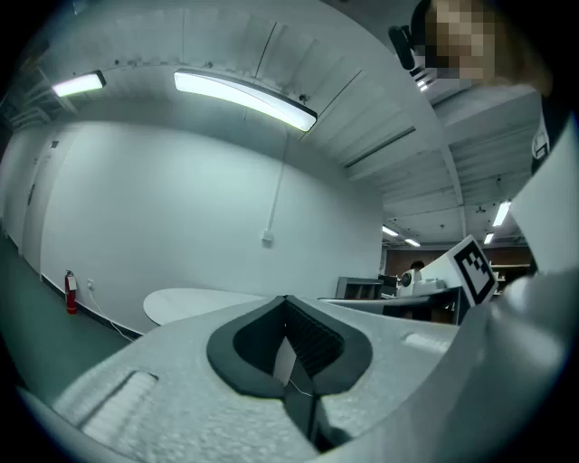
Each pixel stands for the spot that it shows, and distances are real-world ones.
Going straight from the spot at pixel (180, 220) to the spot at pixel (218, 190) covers 0.431 metres.
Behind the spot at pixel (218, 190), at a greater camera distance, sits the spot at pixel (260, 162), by 0.178 metres.
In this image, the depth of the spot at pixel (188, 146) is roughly 1.047 metres.
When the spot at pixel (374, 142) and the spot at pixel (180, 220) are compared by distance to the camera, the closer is the spot at pixel (180, 220).
